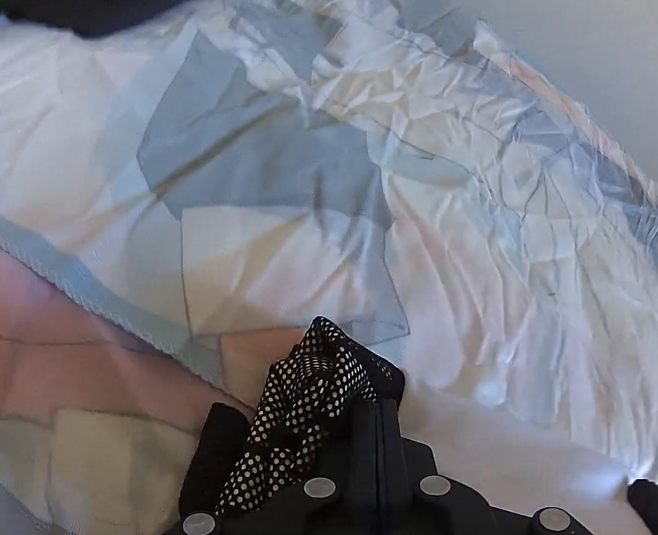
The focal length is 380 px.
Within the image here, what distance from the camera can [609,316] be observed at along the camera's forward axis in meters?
0.258

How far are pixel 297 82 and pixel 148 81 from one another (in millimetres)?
99

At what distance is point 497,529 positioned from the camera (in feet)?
0.178

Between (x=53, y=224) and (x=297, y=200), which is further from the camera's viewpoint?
(x=297, y=200)

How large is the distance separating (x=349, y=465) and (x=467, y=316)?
125 millimetres

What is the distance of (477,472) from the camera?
0.445 feet

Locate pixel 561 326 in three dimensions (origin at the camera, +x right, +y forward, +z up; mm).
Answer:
(156, 219, -37)

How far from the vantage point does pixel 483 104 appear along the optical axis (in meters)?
0.329

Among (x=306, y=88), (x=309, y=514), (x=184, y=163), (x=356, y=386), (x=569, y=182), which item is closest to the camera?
(x=309, y=514)

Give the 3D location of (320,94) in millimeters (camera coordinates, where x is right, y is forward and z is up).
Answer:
(-8, 239, 118)

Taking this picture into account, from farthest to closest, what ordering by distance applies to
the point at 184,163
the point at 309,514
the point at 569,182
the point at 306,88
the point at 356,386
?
the point at 569,182, the point at 306,88, the point at 184,163, the point at 356,386, the point at 309,514

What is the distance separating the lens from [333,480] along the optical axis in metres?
0.078

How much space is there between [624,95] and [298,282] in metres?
0.848

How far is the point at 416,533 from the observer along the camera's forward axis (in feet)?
0.199

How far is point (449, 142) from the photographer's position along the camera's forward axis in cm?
27.8

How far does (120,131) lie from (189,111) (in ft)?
0.132

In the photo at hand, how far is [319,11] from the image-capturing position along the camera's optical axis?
0.942 feet

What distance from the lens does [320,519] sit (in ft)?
0.216

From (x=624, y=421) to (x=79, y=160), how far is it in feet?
1.187

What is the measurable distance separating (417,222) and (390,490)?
0.531ft

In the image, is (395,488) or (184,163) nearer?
(395,488)

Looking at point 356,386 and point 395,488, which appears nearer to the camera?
point 395,488

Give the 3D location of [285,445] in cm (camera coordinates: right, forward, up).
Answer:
(-1.3, 9.9, -5.0)
